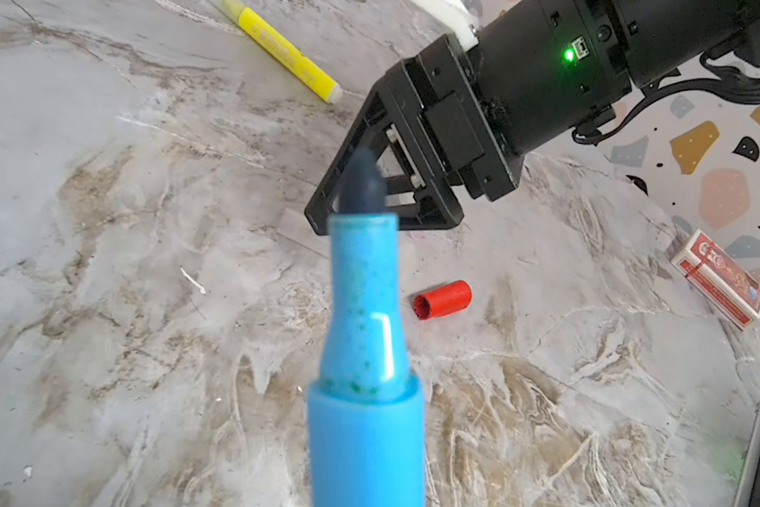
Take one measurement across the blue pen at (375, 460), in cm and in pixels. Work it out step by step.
Actual size ≈ 1.4 cm
Edges: (310, 462), (424, 459)
Size in the image = √((424 − 310)² + (462 − 459)²) = 114 px
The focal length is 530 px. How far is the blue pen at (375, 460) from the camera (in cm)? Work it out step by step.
Depth = focal length × actual size / size in the image = 530 × 1.4 / 114 = 6.5 cm
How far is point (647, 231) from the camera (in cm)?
53.1
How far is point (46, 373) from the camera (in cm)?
21.8
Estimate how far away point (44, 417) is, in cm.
20.9
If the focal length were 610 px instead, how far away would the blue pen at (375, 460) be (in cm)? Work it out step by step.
Depth = focal length × actual size / size in the image = 610 × 1.4 / 114 = 7.5 cm
